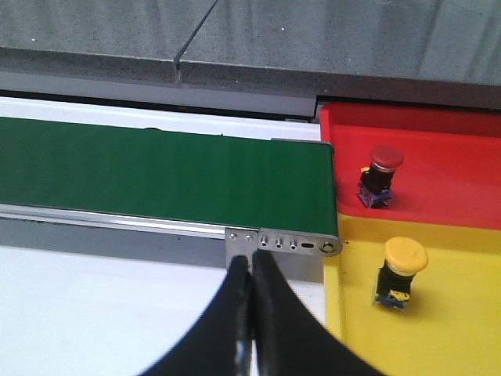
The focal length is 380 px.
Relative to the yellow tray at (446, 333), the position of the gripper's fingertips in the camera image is higher.
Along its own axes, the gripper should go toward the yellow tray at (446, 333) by 18.3 centimetres to the right and 19.4 centimetres down.
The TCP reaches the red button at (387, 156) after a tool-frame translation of 15.5 centimetres to the right, 6.1 centimetres down and 33.1 centimetres forward.
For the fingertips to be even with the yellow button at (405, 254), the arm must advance 20.1 centimetres.
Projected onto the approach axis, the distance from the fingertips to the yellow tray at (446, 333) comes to 19.6 centimetres.
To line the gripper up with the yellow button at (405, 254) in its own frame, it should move 13.5 centimetres to the right and 11.2 centimetres down.
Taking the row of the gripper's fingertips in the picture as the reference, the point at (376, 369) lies below it.
